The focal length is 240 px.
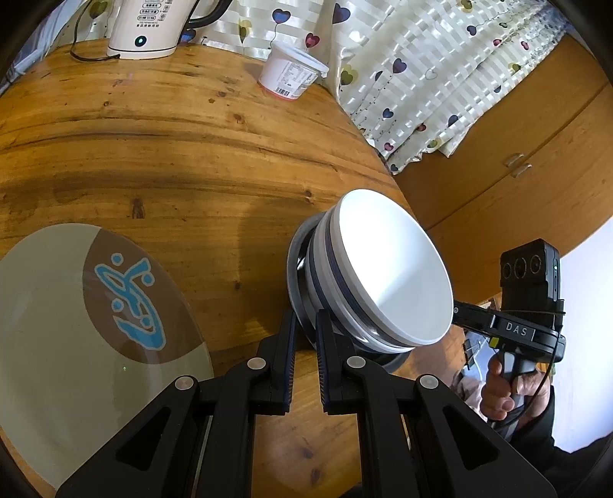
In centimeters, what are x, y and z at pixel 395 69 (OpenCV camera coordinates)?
(32.5, -67.2, 59.5)

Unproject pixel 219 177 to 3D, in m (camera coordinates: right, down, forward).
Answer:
(-0.077, -0.072, 0.194)

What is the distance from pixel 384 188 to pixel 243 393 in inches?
15.63

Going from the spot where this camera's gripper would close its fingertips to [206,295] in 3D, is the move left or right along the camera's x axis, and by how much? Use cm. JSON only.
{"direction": "left", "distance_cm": 6.5}

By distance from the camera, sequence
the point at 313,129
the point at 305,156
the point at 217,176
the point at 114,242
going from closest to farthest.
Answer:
the point at 114,242
the point at 217,176
the point at 305,156
the point at 313,129

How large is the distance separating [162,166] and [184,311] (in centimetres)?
13.7

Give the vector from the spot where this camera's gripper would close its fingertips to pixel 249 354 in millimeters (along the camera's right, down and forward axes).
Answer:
(-35, 29, 11)

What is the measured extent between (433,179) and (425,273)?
0.967 metres

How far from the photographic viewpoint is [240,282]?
0.535 ft

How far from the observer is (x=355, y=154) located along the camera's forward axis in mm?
391

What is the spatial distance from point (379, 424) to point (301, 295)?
91mm

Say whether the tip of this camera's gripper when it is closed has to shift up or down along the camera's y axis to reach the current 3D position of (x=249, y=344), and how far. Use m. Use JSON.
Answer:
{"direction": "down", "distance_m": 0.023}

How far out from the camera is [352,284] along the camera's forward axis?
0.113m

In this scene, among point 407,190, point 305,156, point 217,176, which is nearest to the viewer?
point 217,176

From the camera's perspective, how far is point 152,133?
0.171m

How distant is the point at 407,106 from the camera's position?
736mm

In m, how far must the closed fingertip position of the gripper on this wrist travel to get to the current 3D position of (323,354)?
0.046

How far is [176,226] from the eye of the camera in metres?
0.152

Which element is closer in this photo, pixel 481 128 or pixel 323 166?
pixel 323 166

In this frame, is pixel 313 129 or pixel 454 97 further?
pixel 454 97

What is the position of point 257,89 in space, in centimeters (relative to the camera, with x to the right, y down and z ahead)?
(-8.1, -29.0, 32.7)

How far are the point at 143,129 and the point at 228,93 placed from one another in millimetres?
164

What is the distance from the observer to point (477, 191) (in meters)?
0.758

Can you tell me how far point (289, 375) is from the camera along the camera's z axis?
0.076 m

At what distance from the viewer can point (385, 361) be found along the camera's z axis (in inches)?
5.52

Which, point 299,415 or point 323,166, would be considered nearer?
point 299,415

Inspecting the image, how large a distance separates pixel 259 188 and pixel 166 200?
0.090 meters
